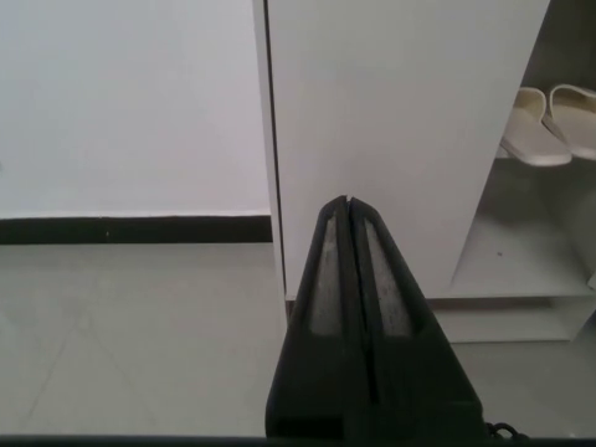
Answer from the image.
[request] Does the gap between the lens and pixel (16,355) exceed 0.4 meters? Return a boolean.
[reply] true
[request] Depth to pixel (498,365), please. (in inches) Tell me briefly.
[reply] Measured from the camera, pixel (498,365) is 25.2 inches away.
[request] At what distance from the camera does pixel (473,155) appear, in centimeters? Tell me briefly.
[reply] Pixel (473,155) lies at roughly 41.8 centimeters from the camera.
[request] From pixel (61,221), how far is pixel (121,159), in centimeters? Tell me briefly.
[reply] Measured point to point, pixel (61,221) and pixel (121,159) are 20.5 centimeters apart.
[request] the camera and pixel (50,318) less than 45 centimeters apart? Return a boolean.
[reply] false
